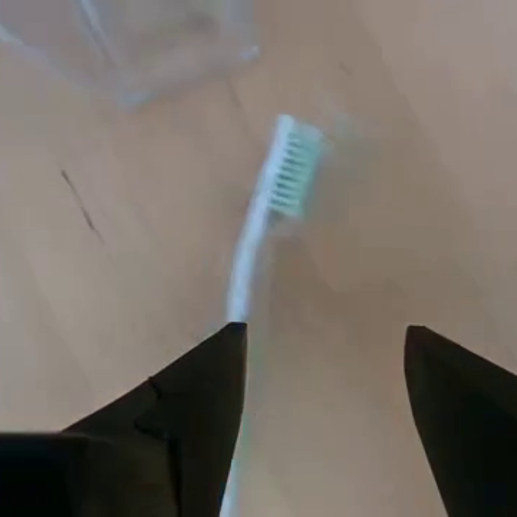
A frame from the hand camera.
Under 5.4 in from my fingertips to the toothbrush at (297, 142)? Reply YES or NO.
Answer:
YES
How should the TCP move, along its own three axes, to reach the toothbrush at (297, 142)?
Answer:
left by 0.2 in, up by 1.6 in and forward by 2.3 in
